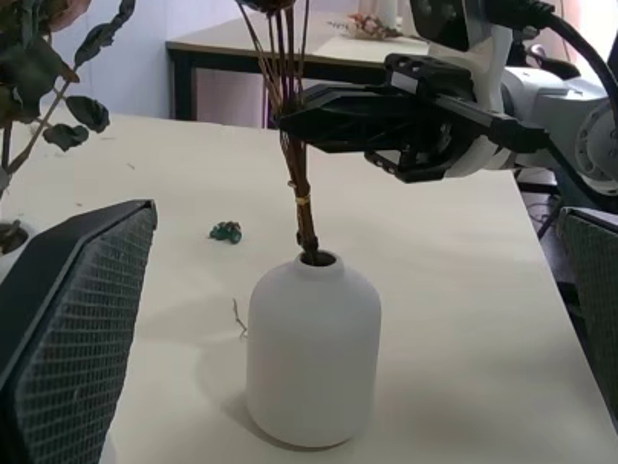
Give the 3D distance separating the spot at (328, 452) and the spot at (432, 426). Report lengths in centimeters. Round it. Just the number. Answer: 6
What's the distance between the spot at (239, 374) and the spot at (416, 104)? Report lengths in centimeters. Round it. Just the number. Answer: 19
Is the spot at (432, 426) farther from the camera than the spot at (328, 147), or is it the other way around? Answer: spot at (432, 426)
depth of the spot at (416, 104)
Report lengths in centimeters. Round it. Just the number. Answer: 29
